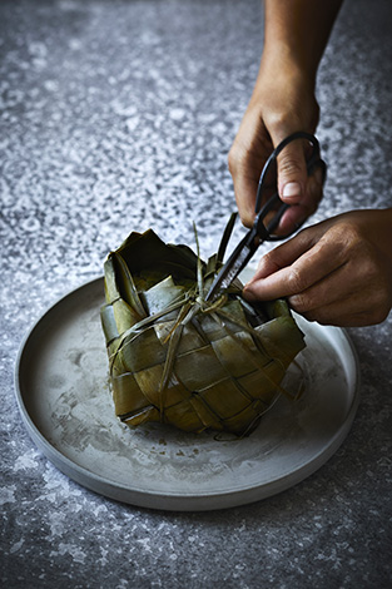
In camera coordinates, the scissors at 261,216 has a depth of 936 mm.
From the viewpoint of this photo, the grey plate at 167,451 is 894 mm away.
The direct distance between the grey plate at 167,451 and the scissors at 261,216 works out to 218 mm.
